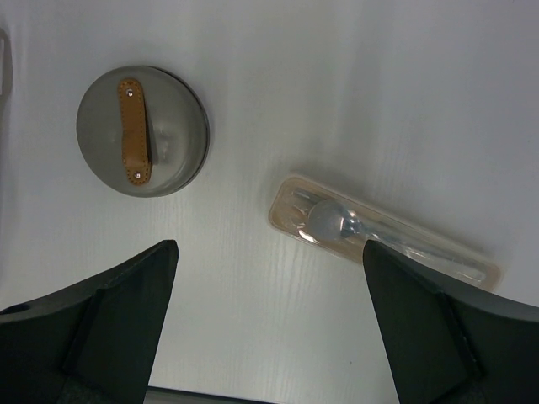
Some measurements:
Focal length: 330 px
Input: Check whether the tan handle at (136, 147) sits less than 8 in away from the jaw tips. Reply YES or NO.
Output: YES
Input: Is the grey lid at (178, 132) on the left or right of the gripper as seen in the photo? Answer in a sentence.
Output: To center on the grey lid at (178, 132), the arm must translate left.
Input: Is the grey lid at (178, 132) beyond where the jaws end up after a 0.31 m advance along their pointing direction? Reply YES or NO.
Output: NO
